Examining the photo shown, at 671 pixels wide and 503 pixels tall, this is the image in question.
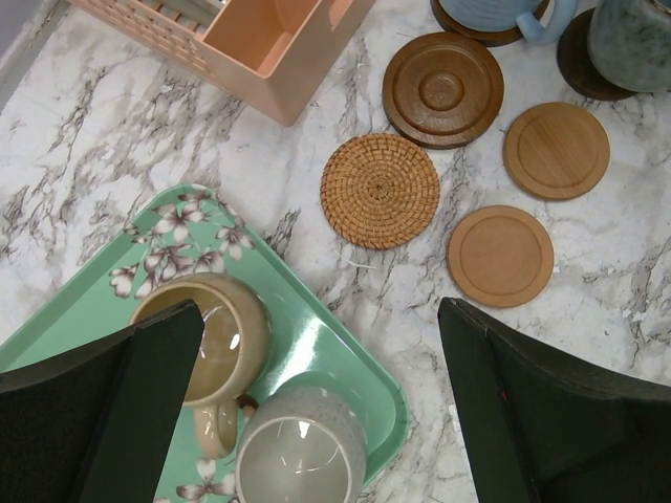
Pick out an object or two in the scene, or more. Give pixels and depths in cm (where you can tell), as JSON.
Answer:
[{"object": "pale grey cup", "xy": [301, 451], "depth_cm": 34.4}, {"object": "tan cup", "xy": [204, 341]}]

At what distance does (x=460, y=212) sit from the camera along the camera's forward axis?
367 millimetres

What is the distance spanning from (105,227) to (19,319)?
0.120 metres

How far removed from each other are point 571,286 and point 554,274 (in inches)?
0.71

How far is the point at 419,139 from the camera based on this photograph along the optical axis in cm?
36.8

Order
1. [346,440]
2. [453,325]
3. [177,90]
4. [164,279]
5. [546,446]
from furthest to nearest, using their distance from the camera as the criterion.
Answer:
[177,90], [164,279], [346,440], [453,325], [546,446]

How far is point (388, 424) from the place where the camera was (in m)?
0.349

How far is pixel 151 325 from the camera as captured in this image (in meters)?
0.111

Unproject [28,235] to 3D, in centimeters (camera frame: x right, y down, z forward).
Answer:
(-30.6, -2.2, 40.1)

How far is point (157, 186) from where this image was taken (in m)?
0.395

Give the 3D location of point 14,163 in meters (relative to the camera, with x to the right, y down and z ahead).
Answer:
(-0.329, -0.094, 0.411)

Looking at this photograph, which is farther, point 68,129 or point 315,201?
point 68,129

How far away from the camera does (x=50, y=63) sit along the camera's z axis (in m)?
0.421

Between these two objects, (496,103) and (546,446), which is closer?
(546,446)

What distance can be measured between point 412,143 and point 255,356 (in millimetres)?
230

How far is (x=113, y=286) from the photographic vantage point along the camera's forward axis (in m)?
0.382

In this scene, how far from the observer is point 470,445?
0.118 metres

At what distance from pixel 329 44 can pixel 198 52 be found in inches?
4.44
